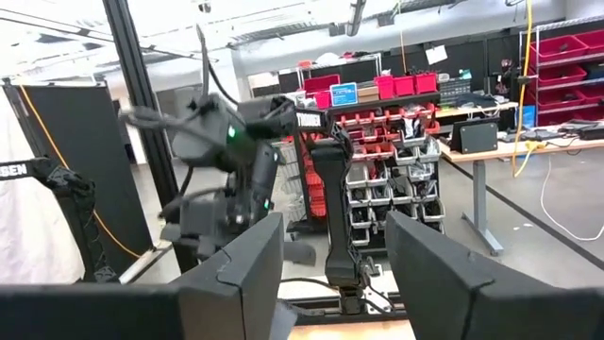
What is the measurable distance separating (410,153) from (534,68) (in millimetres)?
3716

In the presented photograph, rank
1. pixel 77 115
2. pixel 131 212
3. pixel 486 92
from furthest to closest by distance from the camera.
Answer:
pixel 486 92 > pixel 131 212 > pixel 77 115

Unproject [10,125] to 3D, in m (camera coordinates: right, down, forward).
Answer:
(-1.963, -0.317, 2.033)

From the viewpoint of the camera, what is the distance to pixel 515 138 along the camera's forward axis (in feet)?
7.296

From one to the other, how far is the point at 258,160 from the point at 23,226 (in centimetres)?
242.8

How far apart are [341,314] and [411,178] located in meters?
1.750

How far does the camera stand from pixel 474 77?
477.2 centimetres

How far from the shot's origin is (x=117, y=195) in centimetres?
281.7

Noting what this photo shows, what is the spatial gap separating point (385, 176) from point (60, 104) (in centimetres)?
258.8

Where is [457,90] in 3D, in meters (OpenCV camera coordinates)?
(2.428, -1.289, 4.768)

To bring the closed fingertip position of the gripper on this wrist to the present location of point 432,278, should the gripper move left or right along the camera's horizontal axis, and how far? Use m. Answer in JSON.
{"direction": "right", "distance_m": 0.021}

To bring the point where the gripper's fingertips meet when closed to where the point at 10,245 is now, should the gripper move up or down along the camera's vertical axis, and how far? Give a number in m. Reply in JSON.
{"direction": "down", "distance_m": 0.434}

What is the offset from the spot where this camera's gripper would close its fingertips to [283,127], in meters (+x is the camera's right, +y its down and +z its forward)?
(-0.033, -0.071, 0.255)

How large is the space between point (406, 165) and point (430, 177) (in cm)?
19.7

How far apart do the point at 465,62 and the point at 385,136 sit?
349.0 cm

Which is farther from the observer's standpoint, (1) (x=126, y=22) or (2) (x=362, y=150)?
(2) (x=362, y=150)

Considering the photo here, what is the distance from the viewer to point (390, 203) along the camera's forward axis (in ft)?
7.629

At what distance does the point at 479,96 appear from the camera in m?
4.759

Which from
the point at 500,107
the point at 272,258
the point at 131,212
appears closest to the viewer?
the point at 272,258

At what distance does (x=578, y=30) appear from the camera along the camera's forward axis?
14.430ft

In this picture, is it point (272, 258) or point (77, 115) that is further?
point (77, 115)

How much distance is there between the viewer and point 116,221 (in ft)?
9.066

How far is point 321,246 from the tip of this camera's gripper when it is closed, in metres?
2.735

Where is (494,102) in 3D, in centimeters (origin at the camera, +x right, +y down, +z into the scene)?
(278.4, -101.5, 440.5)

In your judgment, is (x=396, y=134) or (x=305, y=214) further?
(x=305, y=214)

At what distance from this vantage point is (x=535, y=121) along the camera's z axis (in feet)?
14.856

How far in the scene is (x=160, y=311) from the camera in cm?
3.5
